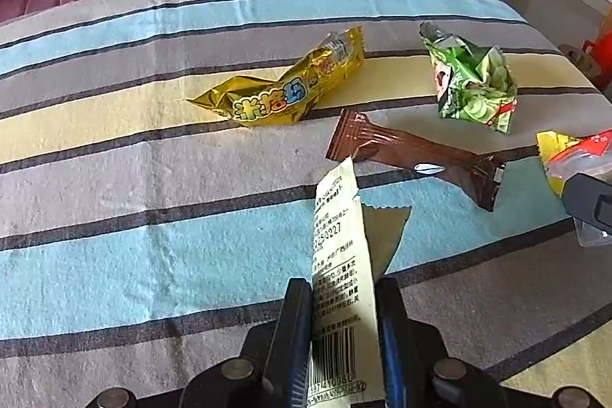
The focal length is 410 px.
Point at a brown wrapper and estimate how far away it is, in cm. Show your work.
Location: (417, 161)
Edges: (334, 132), (498, 185)
Span in the image = √((498 − 334)² + (185 − 132)²) = 172 px
Real span ≈ 8.5 cm
Distance = focal length × real span / span in the image = 410 × 8.5 / 172 = 20.3 cm
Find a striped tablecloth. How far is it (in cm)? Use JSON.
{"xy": [51, 198], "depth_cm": 16.3}
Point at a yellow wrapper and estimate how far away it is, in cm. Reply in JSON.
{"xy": [284, 91], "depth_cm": 19.7}
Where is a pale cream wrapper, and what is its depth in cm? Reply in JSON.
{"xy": [341, 271], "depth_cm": 11.3}
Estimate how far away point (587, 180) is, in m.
0.15
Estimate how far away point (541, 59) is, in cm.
30.6
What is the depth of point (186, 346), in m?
0.13
